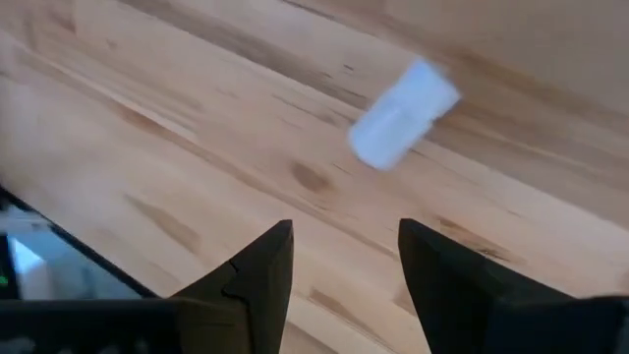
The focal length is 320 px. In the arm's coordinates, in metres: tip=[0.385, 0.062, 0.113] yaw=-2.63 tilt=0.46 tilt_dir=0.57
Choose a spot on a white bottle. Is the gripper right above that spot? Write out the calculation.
White bottle: at (391, 127)
Going straight down, the gripper lands at: (416, 146)
Error right in the image: about -0.009 m
Error up in the image: about 0.018 m
Image right, in the arm's axes = (cos(yaw), sin(yaw)) = (cos(-2.63), sin(-2.63)) = (-0.872, -0.490)
Image up, in the arm's axes = (-sin(yaw), cos(yaw)) = (0.490, -0.872)
Move = error right * image right + error up * image up = -0.009 * (-0.872, -0.490) + 0.018 * (0.490, -0.872) = (0.017, -0.011) m
Goal = tip + move = (0.385, 0.062) + (0.017, -0.011) = (0.402, 0.051) m
Length of the move = sqrt(0.017^2 + (-0.011)^2) = 0.02025 m
Lined up (within 0.02 m)? 0.02025 >= 0.02, so no
